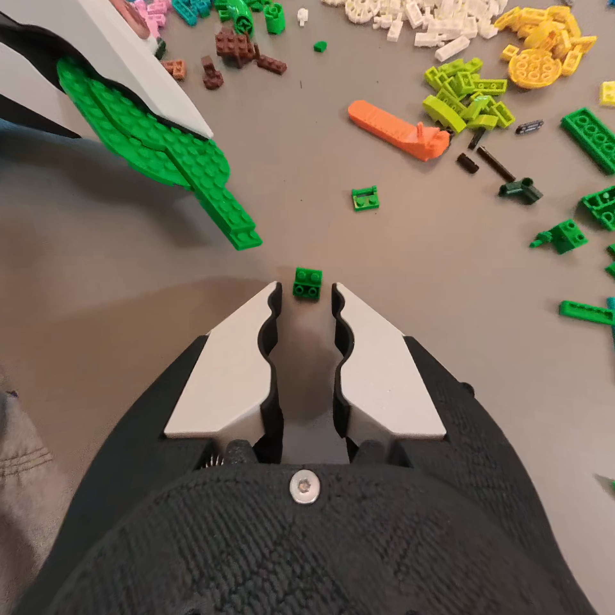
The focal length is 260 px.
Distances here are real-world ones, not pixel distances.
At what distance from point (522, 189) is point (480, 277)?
0.061 meters

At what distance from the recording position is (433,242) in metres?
0.161

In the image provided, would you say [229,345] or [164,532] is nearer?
[164,532]

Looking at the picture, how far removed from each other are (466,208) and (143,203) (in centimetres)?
22.1

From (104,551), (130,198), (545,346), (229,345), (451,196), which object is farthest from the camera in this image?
(130,198)

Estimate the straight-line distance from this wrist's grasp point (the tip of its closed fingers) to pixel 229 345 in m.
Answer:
0.073

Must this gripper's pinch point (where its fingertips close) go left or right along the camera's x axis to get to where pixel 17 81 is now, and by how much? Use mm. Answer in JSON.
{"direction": "left", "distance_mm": 141}

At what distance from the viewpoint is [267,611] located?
37 millimetres

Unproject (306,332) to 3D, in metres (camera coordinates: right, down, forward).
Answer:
(-0.001, 0.015, 0.154)

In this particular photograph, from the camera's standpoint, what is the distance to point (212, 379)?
0.078 m

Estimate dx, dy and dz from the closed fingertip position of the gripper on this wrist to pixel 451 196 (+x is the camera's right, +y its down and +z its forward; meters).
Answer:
(0.093, -0.058, 0.013)

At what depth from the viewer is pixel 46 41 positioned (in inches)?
4.93

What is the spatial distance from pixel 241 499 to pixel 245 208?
170mm

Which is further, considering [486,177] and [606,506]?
[486,177]

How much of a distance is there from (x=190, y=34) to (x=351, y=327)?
30.0 cm

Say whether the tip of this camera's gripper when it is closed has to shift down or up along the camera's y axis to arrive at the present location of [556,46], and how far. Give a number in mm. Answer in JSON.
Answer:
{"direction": "up", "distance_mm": 169}

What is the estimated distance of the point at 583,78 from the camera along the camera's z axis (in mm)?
178

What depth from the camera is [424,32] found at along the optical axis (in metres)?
0.200

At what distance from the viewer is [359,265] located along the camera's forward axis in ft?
0.530

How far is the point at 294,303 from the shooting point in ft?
0.522

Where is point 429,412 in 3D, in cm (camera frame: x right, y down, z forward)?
(3.2, 2.8, 6.8)

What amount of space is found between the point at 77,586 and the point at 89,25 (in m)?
0.184

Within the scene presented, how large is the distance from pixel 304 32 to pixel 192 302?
0.240 meters

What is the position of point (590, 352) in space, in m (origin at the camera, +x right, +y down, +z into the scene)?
(0.151, 0.024, 0.138)

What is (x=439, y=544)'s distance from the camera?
0.140 ft

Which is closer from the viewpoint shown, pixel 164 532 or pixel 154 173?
pixel 164 532

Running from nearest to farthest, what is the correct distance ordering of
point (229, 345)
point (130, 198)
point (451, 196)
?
point (229, 345) → point (451, 196) → point (130, 198)
